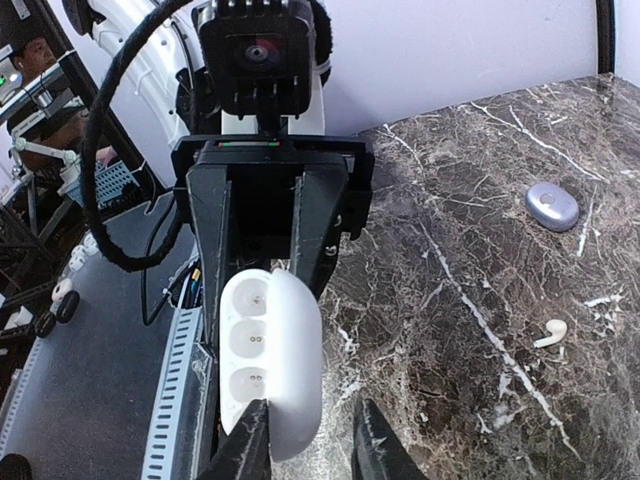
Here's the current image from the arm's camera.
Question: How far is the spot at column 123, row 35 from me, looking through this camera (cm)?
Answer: 29.0 centimetres.

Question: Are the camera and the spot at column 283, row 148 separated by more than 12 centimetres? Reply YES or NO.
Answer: YES.

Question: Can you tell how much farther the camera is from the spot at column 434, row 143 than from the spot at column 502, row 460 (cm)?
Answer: 28.6 centimetres.

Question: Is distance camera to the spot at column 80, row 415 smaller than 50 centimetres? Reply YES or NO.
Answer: YES.

